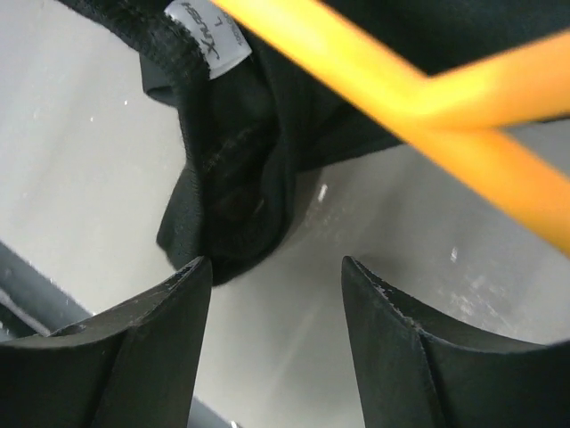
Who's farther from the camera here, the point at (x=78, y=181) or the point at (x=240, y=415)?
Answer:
The point at (x=78, y=181).
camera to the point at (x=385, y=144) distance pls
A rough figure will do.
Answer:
About 15 cm.
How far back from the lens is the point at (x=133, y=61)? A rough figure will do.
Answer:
About 19 cm.
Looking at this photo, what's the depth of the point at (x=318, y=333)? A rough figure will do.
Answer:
About 16 cm.
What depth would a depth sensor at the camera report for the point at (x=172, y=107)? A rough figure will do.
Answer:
About 18 cm.
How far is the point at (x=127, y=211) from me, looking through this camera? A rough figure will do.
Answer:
About 19 cm.
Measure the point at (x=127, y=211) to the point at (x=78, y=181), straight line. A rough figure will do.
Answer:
About 4 cm.
